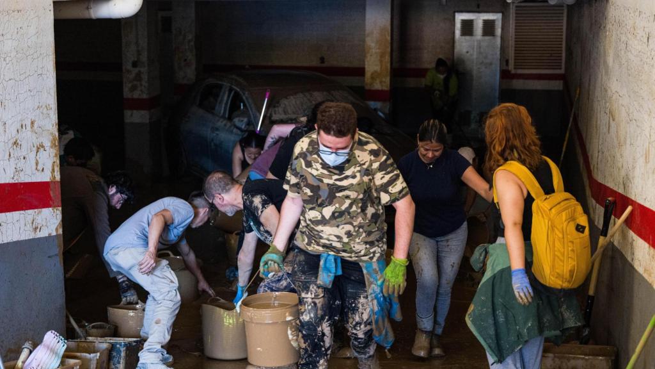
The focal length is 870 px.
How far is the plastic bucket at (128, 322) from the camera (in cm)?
602.7
